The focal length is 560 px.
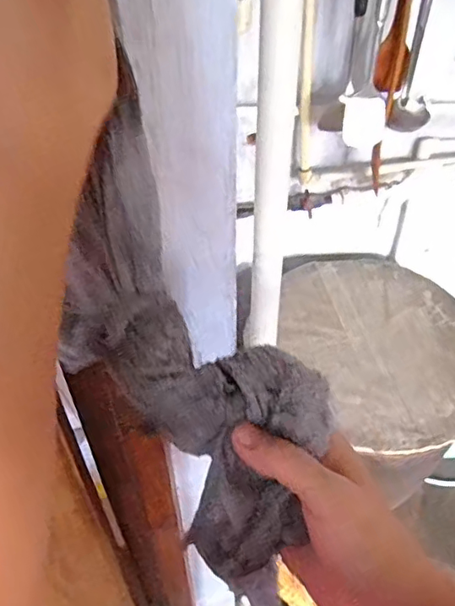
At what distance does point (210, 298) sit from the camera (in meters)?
0.464

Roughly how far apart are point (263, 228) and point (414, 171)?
2.644ft

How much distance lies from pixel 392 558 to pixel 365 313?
0.973 m

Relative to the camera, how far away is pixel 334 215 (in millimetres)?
1259

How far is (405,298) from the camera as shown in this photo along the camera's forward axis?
1.251 metres

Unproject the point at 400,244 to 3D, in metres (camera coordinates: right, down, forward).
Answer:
(0.437, -0.148, 1.376)

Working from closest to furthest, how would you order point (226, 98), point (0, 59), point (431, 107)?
1. point (0, 59)
2. point (226, 98)
3. point (431, 107)

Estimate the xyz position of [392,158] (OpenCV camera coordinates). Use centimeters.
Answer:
(36.3, -31.8, 120.2)

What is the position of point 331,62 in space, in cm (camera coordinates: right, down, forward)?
(19.9, -45.7, 105.1)

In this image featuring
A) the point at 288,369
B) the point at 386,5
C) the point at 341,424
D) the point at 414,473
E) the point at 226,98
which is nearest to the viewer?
the point at 288,369

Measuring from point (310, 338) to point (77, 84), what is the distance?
1014 mm

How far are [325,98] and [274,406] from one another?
36.93 inches

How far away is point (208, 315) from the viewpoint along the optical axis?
0.480 metres

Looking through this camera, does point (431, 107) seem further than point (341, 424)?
Yes

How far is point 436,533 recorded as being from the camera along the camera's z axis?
1.426 metres

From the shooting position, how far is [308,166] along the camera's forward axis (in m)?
1.195

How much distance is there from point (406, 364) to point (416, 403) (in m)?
0.101

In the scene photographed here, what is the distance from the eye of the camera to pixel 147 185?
0.846 feet

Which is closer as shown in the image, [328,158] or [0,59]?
[0,59]

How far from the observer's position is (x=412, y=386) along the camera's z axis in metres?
1.088

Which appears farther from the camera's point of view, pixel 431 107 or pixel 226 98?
pixel 431 107

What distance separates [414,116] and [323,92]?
18.7cm

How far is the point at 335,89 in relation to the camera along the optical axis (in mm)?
1084
